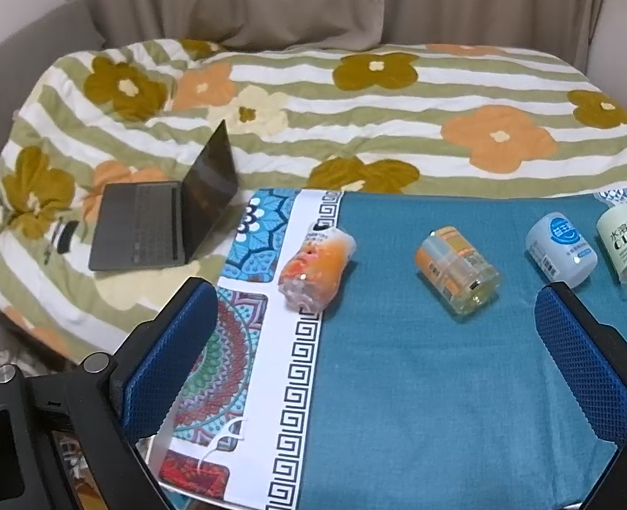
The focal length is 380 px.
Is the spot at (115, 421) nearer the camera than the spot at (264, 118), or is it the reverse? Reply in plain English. The nearer one is the spot at (115, 421).
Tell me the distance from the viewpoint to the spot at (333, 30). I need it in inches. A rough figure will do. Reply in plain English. That's 48 inches.
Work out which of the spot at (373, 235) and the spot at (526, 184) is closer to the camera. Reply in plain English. The spot at (373, 235) is in front.
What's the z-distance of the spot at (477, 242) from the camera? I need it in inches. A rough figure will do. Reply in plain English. It's roughly 17 inches from the lens.
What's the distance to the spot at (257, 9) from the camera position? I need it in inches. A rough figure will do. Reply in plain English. The spot at (257, 9) sits about 47 inches away.
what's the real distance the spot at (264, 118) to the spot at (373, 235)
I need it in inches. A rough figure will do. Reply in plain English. Looks like 26 inches.
